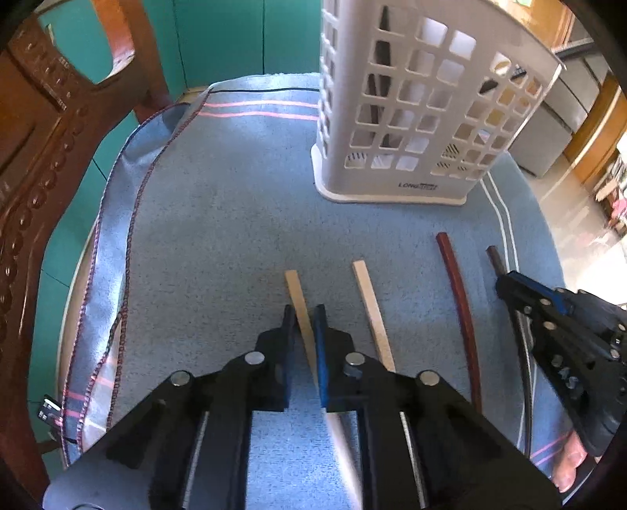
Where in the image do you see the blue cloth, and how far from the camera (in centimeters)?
(220, 219), 14.5 centimeters

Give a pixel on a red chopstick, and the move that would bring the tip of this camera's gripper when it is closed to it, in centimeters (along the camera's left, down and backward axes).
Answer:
(454, 283), offset (-10.1, -1.5, -0.5)

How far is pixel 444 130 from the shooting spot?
0.11 m

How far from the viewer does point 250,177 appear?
0.16 metres

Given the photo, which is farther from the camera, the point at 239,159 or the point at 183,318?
the point at 239,159

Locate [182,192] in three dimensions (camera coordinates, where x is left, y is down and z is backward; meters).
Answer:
(0.082, -0.041, -0.146)

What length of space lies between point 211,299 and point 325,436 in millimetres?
96

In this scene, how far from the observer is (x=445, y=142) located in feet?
0.38

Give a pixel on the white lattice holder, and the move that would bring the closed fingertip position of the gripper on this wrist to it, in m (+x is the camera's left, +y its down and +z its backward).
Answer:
(412, 117), offset (-0.057, -0.105, 0.029)

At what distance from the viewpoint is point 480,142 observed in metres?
0.11

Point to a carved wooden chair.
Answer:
(35, 165)

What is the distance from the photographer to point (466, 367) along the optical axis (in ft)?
0.37

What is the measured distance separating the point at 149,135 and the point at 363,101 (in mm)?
190

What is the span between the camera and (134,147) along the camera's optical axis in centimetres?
16.1

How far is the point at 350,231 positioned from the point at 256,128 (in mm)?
120

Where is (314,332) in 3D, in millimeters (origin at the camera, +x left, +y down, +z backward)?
(-6, 41, -118)

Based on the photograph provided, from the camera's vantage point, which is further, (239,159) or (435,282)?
(239,159)

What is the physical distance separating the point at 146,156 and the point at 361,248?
19.5 cm

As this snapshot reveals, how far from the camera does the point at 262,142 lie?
0.18 meters

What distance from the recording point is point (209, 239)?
138mm

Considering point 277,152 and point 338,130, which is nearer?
point 338,130
